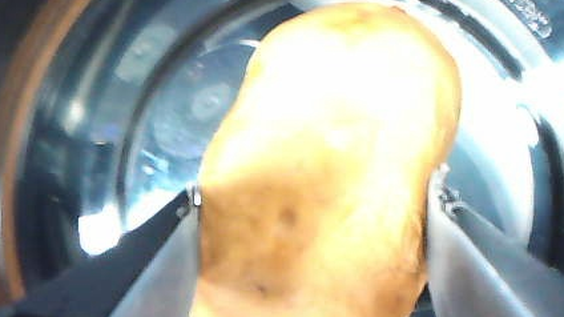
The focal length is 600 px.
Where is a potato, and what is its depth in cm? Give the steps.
Position in the image: (337, 131)
Edge pixels: (201, 169), (423, 215)
Size in the image = sqrt((423 - 201)**2 + (215 - 169)**2) = 227 px
Real size ~ 4.8 cm
Distance from the camera = focal length * real size / size in the image = 600 * 4.8 / 227 = 12.7 cm
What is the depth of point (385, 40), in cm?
13.3
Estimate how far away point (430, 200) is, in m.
0.127
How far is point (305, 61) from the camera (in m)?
0.132
